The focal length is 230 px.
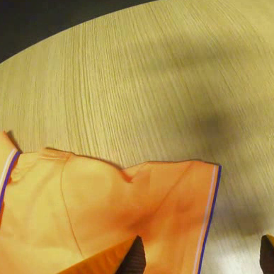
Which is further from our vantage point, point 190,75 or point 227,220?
point 190,75

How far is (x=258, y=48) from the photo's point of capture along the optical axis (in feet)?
0.665

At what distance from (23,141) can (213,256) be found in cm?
22.8

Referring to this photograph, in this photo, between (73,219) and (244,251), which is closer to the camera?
(244,251)

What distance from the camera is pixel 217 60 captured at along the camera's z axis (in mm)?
208

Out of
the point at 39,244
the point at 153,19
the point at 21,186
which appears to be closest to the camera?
the point at 39,244

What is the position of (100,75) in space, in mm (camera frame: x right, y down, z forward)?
(-42, -75, 238)

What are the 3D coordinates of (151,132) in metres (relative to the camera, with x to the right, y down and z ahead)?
(0.012, -0.004, 0.197)

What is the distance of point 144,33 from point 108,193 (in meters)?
0.203

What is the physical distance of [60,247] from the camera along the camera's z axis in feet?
0.559

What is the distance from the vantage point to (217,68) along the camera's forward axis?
0.670 feet

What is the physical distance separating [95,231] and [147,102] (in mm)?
136

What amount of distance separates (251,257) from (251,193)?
2.34 inches

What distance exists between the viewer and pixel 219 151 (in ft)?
0.574

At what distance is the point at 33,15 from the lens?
24.8cm

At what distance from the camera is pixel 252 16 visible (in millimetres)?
224

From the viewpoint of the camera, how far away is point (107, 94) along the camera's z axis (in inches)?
8.87
